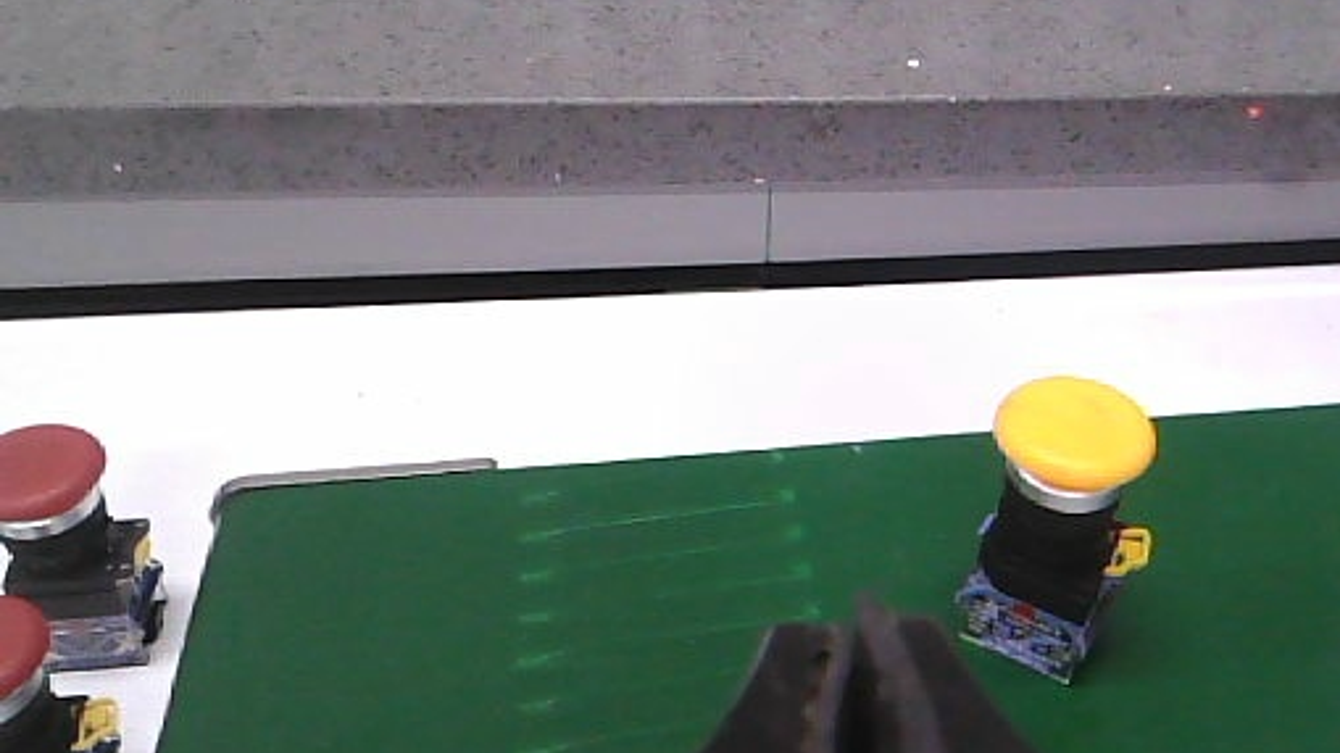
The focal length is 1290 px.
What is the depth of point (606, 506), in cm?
37.9
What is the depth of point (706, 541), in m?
0.371
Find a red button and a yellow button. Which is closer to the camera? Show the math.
Red button: at (48, 462), depth ≈ 37.1 cm
Yellow button: at (1080, 435), depth ≈ 30.7 cm
Comparison: 30.7 < 37.1
Answer: yellow button
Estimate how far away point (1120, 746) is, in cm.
32.3
